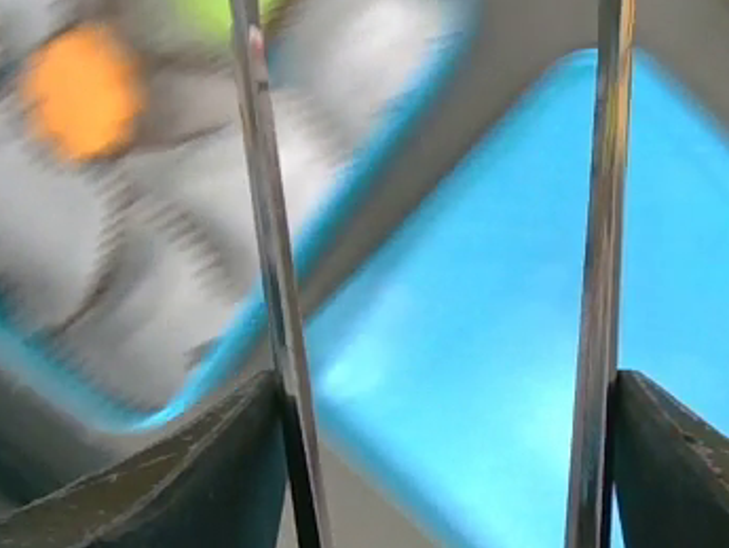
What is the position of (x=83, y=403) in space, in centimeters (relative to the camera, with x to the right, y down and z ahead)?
(-9.4, 4.4, 29.2)

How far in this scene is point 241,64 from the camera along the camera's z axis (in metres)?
0.30

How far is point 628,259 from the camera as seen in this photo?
31.7 cm

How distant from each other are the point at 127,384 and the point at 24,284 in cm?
5.1

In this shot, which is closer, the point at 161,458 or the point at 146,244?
the point at 161,458

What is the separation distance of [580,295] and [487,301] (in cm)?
3.7

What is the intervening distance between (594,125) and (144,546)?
274 millimetres

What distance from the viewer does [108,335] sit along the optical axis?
30.6cm

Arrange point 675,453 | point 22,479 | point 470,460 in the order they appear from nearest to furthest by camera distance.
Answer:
point 675,453 → point 470,460 → point 22,479

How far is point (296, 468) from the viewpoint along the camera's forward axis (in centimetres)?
11.1

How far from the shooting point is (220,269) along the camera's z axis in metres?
0.30

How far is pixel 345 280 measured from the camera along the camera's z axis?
1.070ft

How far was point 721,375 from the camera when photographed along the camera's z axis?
0.32 m

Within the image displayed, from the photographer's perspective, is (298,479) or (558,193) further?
(558,193)

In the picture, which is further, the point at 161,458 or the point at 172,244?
the point at 172,244

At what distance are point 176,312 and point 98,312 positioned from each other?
27 millimetres

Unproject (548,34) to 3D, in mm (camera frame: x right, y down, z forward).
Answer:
(72, -93, 317)

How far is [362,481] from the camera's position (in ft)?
1.08

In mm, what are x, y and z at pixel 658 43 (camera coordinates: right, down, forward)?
(115, -91, 314)

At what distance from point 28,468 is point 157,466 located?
0.28 m

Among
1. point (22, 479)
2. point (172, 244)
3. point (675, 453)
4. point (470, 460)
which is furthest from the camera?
point (22, 479)

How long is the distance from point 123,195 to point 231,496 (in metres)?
0.23

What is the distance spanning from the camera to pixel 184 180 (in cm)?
30.2
